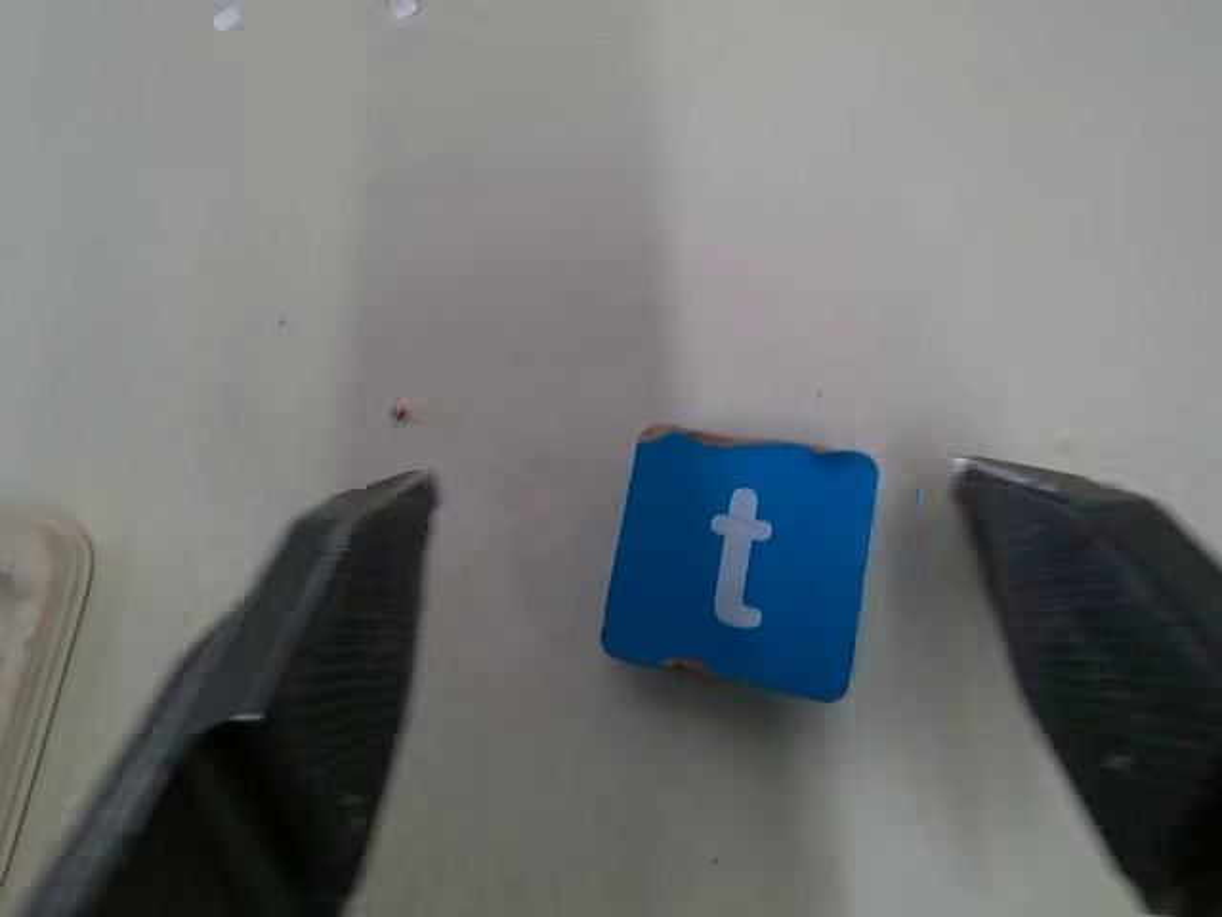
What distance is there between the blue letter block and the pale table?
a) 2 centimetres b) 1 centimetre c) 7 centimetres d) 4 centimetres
c)
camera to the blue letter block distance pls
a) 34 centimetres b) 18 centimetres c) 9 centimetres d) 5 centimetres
c)
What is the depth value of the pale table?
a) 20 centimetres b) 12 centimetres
b)
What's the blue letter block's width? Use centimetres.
3 centimetres.
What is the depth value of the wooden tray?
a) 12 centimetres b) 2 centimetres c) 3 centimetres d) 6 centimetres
a)
